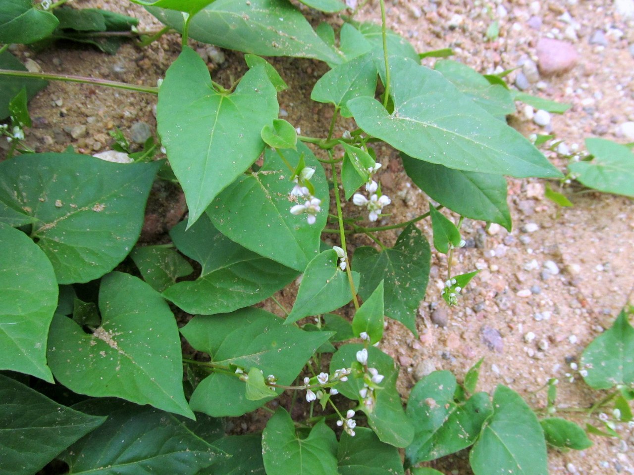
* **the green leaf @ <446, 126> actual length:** 56 millimetres.
